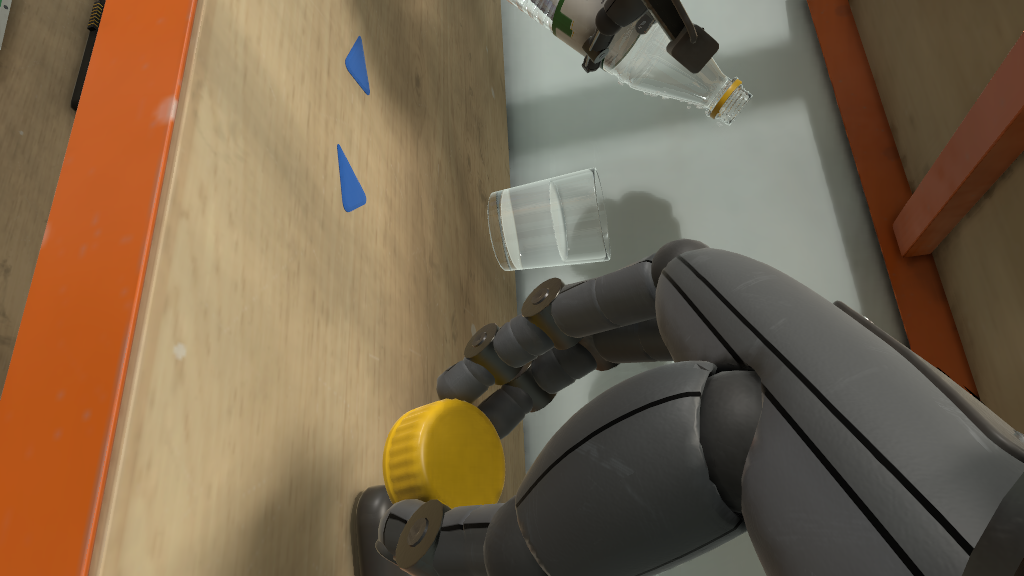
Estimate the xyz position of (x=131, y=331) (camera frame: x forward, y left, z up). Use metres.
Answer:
(0.156, 0.099, -0.011)

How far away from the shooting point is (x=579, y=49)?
1.488 ft

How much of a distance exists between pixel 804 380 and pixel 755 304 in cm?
1.9

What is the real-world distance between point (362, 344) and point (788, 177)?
0.43 metres

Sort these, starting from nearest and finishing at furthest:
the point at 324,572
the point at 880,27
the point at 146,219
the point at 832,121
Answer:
the point at 146,219 < the point at 324,572 < the point at 880,27 < the point at 832,121

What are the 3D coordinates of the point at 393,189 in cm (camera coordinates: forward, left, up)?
(32.4, 6.4, 5.3)

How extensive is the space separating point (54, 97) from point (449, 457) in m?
0.57

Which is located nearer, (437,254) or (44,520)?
(44,520)

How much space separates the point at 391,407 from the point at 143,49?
0.17m

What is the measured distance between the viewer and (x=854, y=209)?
511 millimetres

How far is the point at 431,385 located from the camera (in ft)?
1.10

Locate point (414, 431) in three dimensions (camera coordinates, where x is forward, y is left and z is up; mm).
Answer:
(142, 23, -34)

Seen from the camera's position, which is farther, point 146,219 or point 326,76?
point 326,76

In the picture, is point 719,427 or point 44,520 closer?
point 719,427

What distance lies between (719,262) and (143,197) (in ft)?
0.52

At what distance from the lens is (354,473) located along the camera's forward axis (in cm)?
24.6

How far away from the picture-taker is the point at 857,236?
503mm

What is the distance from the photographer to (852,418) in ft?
0.21

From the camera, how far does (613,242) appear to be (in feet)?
1.84

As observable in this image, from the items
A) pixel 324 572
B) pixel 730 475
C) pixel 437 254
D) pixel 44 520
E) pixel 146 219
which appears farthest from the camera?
pixel 437 254

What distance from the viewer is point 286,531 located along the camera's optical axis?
7.88 inches

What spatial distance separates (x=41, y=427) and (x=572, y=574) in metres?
0.14

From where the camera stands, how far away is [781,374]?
0.07 metres
